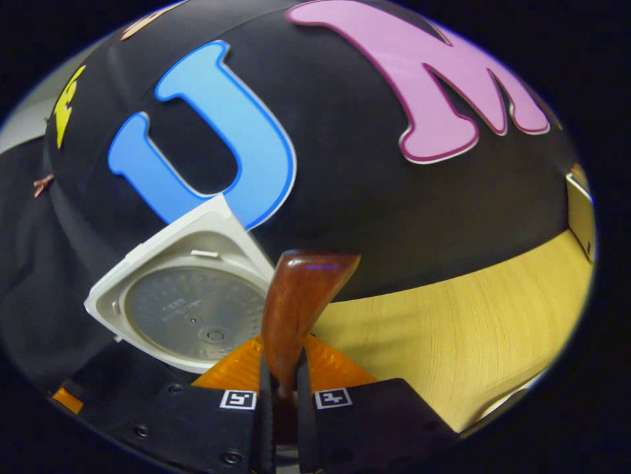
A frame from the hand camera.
Operator: In terms of distance from the camera, does the spot at pixel (200, 363) exceed the spot at pixel (143, 315)?
A: Yes
B: No
Robot: A
Operator: How far into the scene is the spot at pixel (138, 155), counting from the camera?
A: 7.5 cm
B: 4.4 cm
C: 21.7 cm
D: 12.7 cm
Robot: C
Operator: In this picture, how far from the camera is the spot at pixel (233, 295)?
A: 140.6 cm
B: 18.2 cm
C: 35.9 cm
D: 71.1 cm
Robot: B
